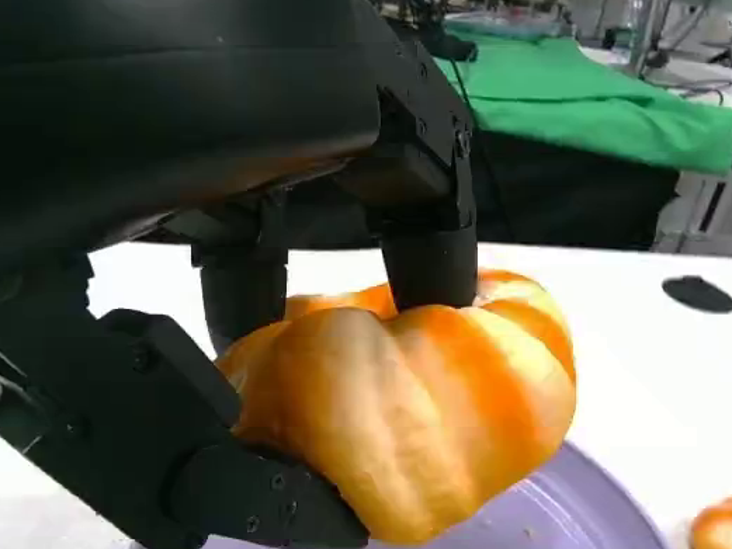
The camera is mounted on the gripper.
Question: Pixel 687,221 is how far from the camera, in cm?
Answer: 66.0 cm

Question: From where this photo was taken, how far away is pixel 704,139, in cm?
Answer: 60.3 cm

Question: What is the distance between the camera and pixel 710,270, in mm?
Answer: 479 mm

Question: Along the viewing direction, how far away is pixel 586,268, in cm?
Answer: 46.7 cm

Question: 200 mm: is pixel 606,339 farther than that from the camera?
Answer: yes

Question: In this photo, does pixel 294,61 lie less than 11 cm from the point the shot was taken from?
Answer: yes

